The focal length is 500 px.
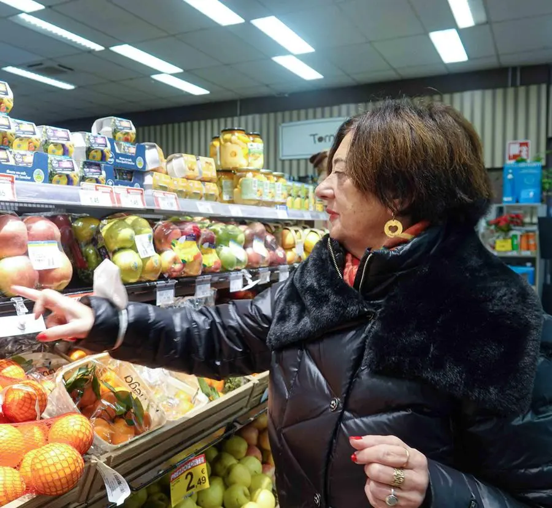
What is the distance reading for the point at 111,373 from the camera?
1585mm

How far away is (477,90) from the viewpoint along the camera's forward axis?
7.14 m

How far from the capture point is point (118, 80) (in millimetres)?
7418

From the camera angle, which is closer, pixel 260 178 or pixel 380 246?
pixel 380 246

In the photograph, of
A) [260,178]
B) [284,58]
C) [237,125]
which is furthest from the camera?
[237,125]

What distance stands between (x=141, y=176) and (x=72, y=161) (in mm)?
391

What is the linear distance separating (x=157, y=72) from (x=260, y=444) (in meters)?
6.09

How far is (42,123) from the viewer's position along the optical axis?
1002 centimetres

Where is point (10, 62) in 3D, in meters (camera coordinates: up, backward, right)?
(2.52, -6.62, -3.49)

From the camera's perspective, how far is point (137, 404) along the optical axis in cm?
150

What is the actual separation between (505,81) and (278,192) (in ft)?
18.3

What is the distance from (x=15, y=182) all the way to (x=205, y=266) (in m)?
0.92

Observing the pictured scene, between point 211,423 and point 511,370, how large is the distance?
111 cm

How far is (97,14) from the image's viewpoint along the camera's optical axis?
5.16m

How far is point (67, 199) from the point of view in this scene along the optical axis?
1491 mm

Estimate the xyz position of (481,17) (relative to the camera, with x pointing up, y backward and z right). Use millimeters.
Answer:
(2426, -5160, 2102)

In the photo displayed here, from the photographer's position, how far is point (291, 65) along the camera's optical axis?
680 cm

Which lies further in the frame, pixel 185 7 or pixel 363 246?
pixel 185 7

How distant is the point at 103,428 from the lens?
139 centimetres

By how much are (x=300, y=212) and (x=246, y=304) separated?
174 centimetres

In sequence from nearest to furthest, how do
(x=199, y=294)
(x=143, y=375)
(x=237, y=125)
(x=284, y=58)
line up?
(x=143, y=375), (x=199, y=294), (x=284, y=58), (x=237, y=125)

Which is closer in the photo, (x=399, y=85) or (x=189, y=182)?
(x=189, y=182)

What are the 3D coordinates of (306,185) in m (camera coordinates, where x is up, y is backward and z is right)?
(0.45, -3.32, 0.20)
